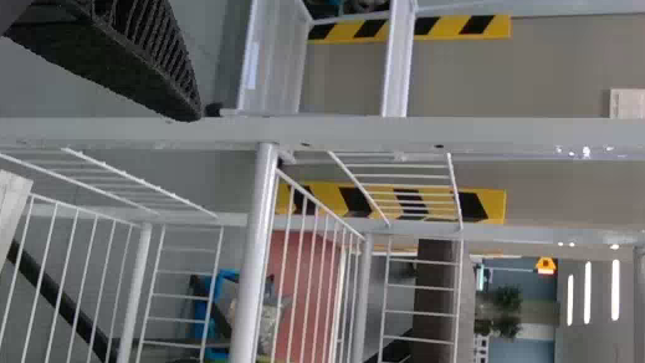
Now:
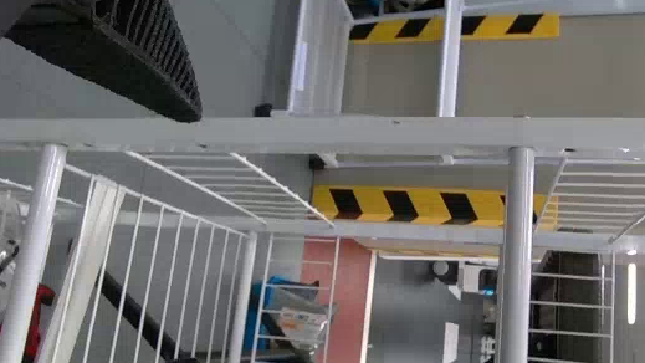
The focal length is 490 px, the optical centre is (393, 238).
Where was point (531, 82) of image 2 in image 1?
[484, 81]
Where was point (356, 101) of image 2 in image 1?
[315, 100]
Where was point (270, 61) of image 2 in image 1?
[224, 61]
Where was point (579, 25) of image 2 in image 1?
[529, 26]
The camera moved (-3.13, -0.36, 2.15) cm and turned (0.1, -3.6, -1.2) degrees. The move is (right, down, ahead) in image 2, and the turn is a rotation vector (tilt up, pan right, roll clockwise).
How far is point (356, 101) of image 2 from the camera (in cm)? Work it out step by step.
Same point in image 1: (315, 100)
Lens distortion: small
With the camera's turn undone = (315, 100) rotated by (-0.1, 3.6, 1.2) degrees = (349, 101)
Disparity in x = 349 − 356 = -7 px, too small to triangulate
Depth ≈ 166.3 cm
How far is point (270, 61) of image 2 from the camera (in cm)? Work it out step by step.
Same point in image 1: (224, 61)
Lens distortion: small
With the camera's turn undone = (224, 61) rotated by (-0.1, 3.6, 1.2) degrees = (261, 62)
Disparity in x = 261 − 270 = -9 px, too small to triangulate
Depth ≈ 135.4 cm
